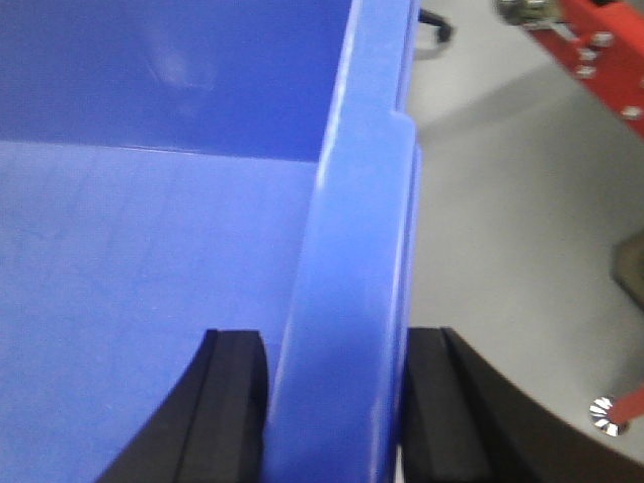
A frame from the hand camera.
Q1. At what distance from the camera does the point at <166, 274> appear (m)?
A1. 0.279

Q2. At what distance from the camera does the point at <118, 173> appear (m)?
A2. 0.310

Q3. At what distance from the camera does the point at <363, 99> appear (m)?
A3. 0.132

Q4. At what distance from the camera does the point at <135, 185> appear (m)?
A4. 0.305

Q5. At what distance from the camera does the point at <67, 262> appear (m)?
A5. 0.289

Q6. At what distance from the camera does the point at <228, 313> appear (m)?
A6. 0.265

